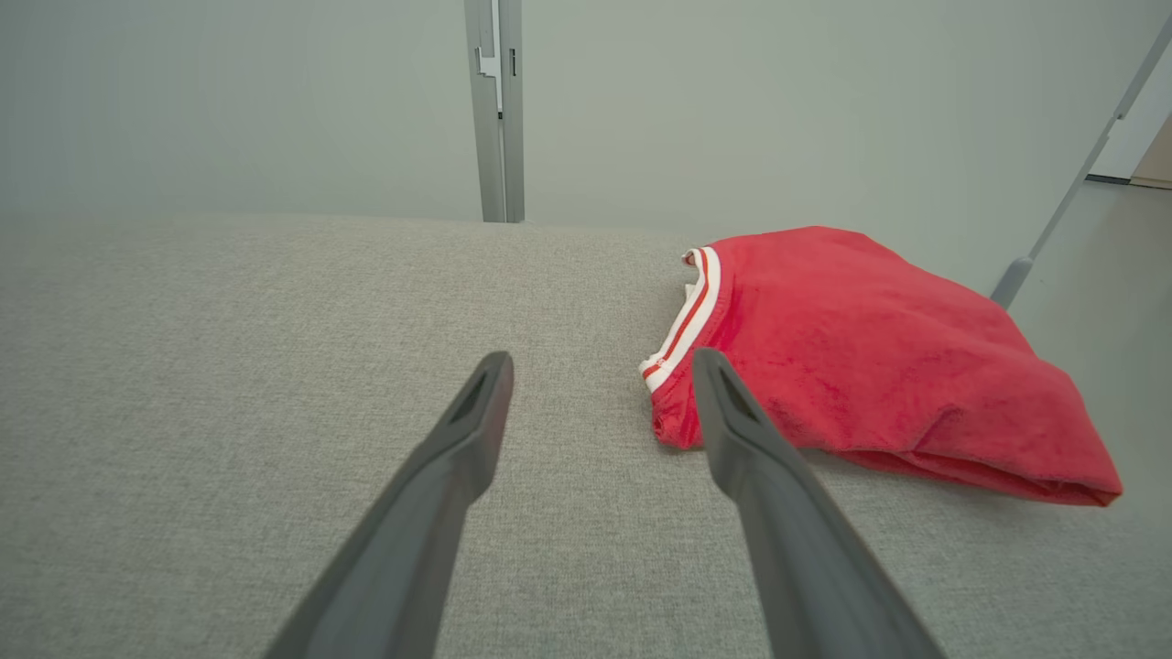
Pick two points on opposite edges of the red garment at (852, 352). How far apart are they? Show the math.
Actual size ≈ 19.4 cm
Edge pixels: (672, 326), (1073, 384)
Size in pixels = √((1073 - 672)² + (384 - 326)²) = 405 px
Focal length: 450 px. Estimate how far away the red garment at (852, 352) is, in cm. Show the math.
Distance from the camera = focal length × actual size / size in pixels = 450 × 19.4 / 405 = 21.6 cm
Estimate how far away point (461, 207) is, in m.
0.778
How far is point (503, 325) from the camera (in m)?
0.302
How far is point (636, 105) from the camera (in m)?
0.702
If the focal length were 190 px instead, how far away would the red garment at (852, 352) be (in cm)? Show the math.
Distance from the camera = focal length × actual size / size in pixels = 190 × 19.4 / 405 = 9.1 cm
